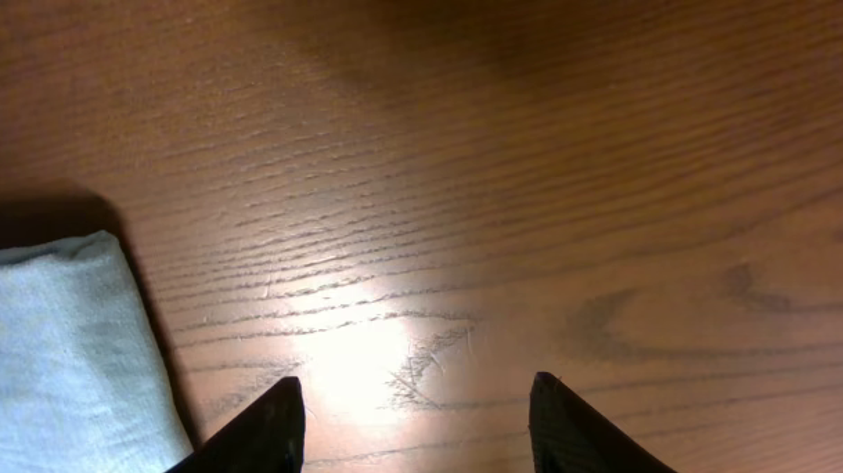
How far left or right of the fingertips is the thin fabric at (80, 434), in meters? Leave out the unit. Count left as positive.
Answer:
0.140
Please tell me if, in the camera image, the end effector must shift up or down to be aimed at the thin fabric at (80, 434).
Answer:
down
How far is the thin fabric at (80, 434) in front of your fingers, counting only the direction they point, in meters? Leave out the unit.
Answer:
0.064
